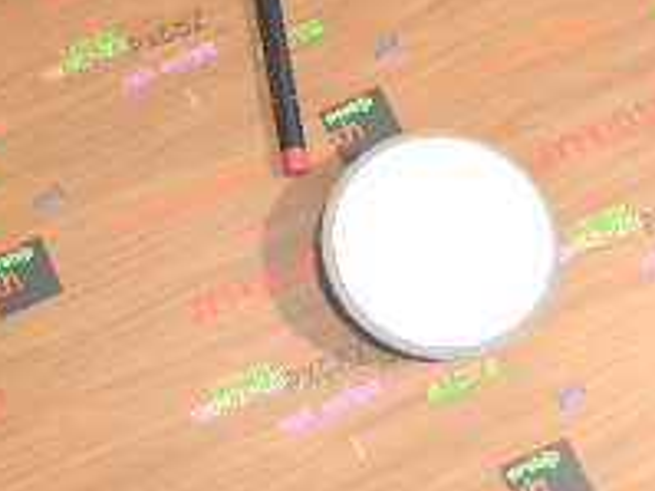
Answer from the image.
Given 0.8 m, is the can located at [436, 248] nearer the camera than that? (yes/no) Yes
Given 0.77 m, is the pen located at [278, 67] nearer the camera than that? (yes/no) Yes
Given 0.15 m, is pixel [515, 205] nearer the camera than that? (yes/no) No
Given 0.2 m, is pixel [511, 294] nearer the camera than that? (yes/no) No
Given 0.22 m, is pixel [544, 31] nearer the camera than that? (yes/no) No
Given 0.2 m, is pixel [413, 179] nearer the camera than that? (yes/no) No
